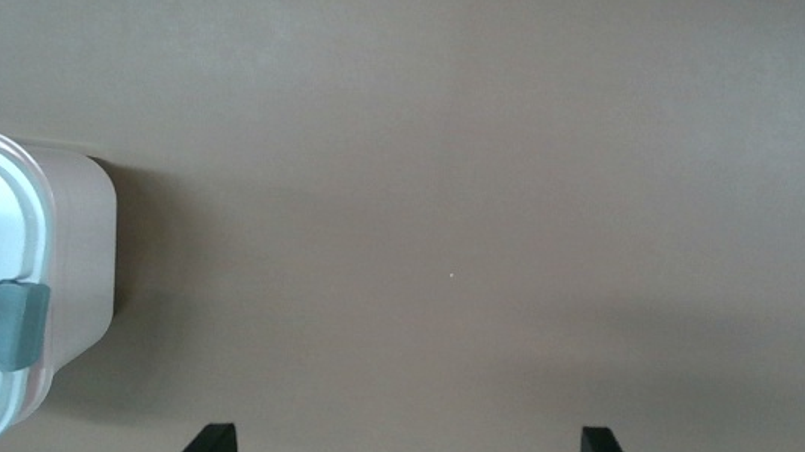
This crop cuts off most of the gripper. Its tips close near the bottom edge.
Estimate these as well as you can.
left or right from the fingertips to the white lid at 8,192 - Left.
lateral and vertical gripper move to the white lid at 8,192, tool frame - Left by 31 centimetres, then up by 6 centimetres.
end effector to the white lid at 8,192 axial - 26 centimetres.
